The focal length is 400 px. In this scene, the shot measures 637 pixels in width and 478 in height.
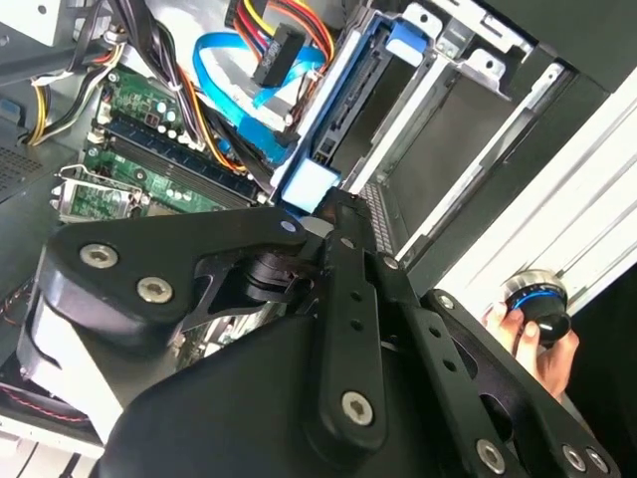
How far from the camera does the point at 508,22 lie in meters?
0.15

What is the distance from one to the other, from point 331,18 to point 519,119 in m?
0.17

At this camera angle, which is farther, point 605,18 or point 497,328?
point 497,328

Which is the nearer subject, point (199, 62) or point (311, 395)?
point (311, 395)

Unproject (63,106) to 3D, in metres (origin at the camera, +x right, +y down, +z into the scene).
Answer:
(-0.217, -0.112, 0.334)

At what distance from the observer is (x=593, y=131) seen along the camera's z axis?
347 mm

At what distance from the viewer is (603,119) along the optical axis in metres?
0.34

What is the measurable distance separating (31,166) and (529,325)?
0.47 metres

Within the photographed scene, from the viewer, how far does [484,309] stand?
45.3 centimetres

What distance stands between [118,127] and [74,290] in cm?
29.5

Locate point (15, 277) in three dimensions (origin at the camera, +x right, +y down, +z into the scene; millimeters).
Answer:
(-272, 36, 352)

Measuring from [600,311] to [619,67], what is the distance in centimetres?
42.4

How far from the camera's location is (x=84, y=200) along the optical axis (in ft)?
1.23

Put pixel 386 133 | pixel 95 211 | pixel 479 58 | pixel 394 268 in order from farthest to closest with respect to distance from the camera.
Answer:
pixel 95 211, pixel 386 133, pixel 479 58, pixel 394 268

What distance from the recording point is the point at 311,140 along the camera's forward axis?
0.20 metres

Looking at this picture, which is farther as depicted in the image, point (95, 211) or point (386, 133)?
point (95, 211)

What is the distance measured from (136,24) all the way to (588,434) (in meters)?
0.25

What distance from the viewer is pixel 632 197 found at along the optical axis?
37.7 centimetres

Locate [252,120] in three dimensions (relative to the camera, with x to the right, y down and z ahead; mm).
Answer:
(-27, -48, 164)

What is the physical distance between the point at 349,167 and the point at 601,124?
279 millimetres

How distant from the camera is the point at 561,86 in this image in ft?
0.54

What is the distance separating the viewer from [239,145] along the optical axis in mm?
281

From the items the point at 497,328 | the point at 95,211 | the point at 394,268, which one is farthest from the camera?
the point at 497,328
